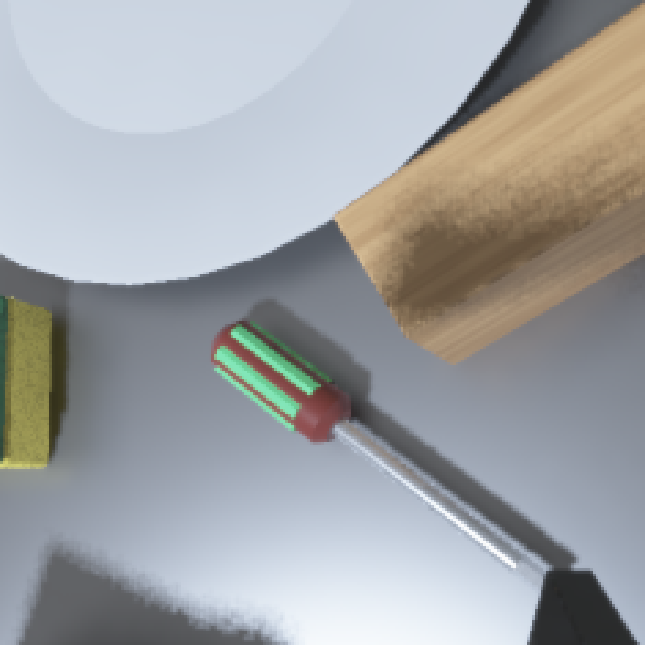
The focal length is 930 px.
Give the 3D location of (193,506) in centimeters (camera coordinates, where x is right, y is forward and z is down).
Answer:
(-4.3, 29.8, 6.0)

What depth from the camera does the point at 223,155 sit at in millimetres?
306

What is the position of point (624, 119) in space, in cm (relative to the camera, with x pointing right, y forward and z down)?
(6.4, 21.9, -4.4)

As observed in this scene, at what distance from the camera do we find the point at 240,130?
308mm

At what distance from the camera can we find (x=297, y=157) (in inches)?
11.53

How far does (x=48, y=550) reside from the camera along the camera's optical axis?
0.31 meters

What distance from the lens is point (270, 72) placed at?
0.31 metres

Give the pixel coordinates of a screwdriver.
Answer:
(330, 418)

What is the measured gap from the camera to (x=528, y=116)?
226 mm

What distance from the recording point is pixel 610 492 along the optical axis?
260 mm

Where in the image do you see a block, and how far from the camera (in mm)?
(550,188), 222 mm

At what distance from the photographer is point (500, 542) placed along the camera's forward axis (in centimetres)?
25.5
